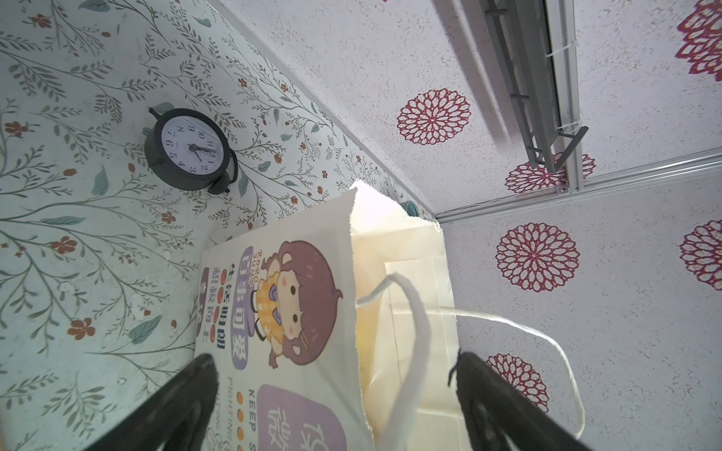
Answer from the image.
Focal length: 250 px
Distance, please: fingertips to the black alarm clock located at [187, 150].
A. 36.5 inches
B. 7.2 inches
C. 12.4 inches
D. 21.3 inches
Answer:
C.
